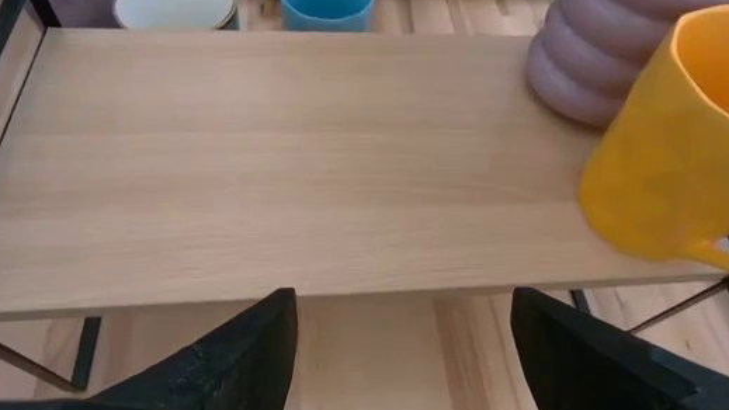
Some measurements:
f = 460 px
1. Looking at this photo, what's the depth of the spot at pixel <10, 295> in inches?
The spot at pixel <10, 295> sits about 8.0 in away.
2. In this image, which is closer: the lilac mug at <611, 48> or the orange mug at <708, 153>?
The orange mug is in front.
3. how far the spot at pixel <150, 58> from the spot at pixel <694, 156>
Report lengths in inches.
approx 11.9 in
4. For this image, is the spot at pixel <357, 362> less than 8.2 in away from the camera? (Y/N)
N
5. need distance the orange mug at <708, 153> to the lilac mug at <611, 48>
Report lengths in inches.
Close to 3.7 in.
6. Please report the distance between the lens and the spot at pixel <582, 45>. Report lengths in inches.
Maybe 10.1 in.
